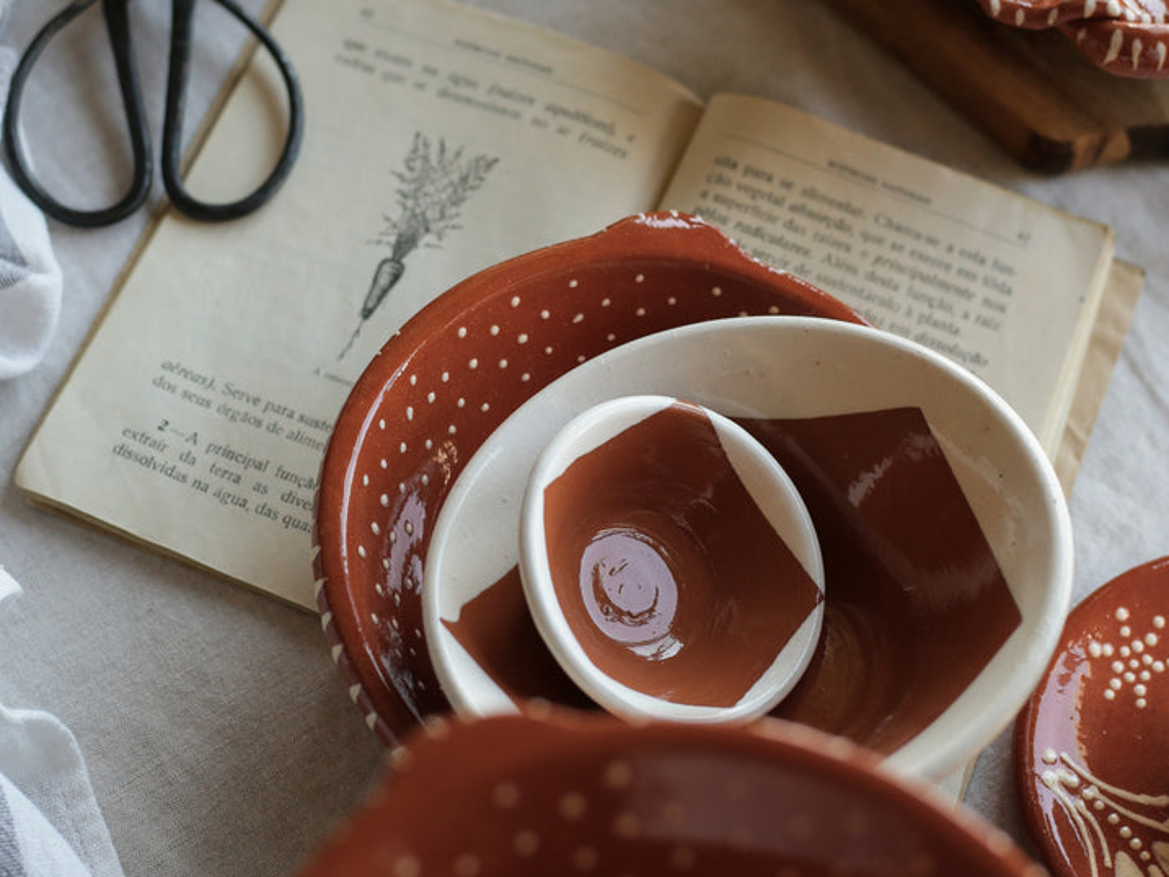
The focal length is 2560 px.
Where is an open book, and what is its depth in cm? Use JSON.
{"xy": [485, 191], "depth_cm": 62.9}
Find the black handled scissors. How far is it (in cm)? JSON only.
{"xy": [114, 2], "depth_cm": 63.3}
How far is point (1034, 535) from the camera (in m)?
0.50
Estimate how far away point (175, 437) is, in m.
0.59
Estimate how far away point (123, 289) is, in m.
0.61
